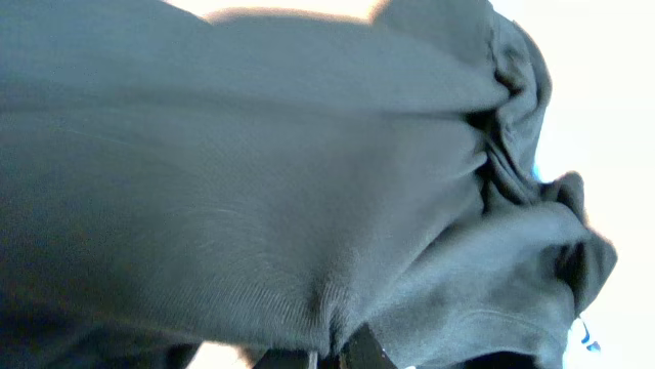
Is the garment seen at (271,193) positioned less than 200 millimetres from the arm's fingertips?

yes

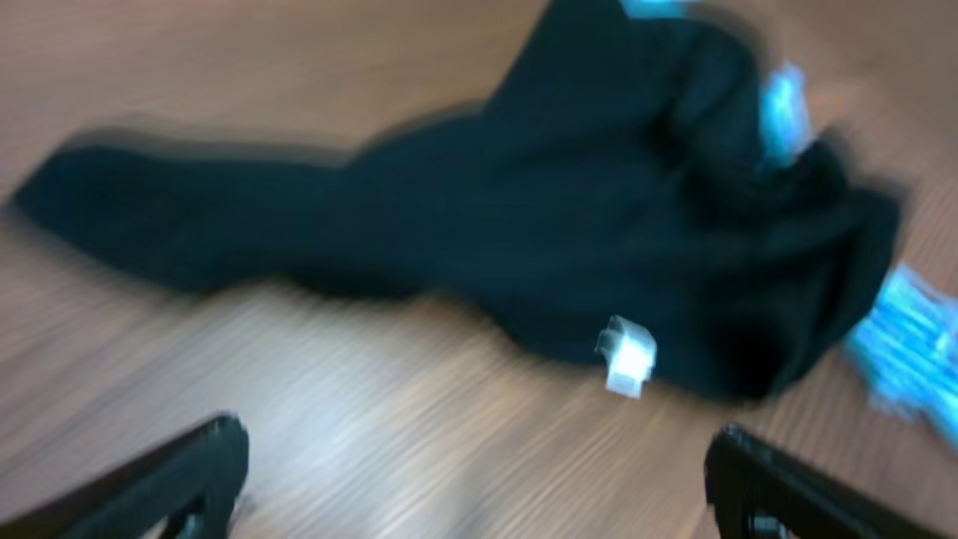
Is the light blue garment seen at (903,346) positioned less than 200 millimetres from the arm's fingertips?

no

